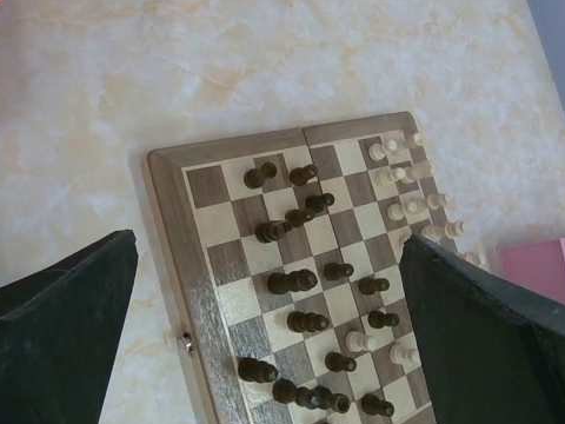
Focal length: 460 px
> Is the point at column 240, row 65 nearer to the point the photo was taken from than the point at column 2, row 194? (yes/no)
No.
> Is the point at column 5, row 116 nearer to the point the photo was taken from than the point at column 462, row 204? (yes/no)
Yes.
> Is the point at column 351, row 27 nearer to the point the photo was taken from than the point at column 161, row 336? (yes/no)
No.
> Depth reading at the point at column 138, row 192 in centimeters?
Roughly 35.9 cm.
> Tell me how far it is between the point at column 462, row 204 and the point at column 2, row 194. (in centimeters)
Roughly 45.9 cm.
